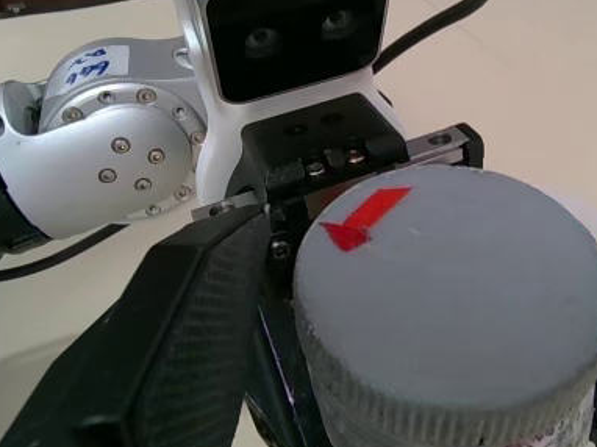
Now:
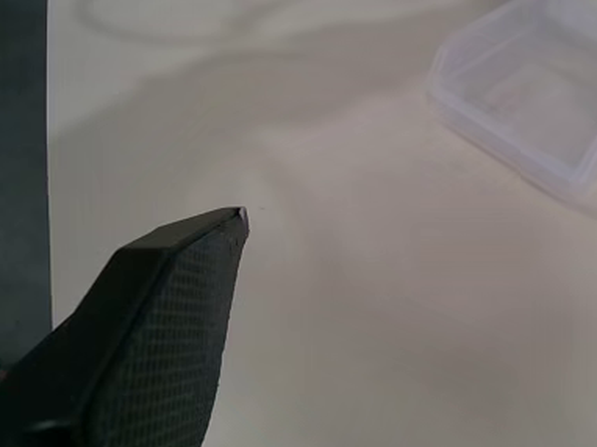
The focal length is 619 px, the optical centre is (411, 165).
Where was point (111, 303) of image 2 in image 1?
on the gripper
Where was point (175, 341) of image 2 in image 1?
on the gripper
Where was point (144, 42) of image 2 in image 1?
[94, 261]
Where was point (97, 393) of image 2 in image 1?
on the gripper
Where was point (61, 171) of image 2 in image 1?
out of view
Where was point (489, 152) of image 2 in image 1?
hidden
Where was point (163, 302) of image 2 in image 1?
on the gripper
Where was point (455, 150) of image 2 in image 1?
hidden
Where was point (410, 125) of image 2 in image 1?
hidden
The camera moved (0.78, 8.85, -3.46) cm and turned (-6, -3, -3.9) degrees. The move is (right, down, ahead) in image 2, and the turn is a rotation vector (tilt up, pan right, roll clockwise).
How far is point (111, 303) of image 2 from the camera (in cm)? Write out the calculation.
In image 1: it moves with the camera, so can't triangulate
Depth ≈ 6.6 cm
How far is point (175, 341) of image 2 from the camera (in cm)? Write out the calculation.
In image 1: it moves with the camera, so can't triangulate
Depth ≈ 7.2 cm
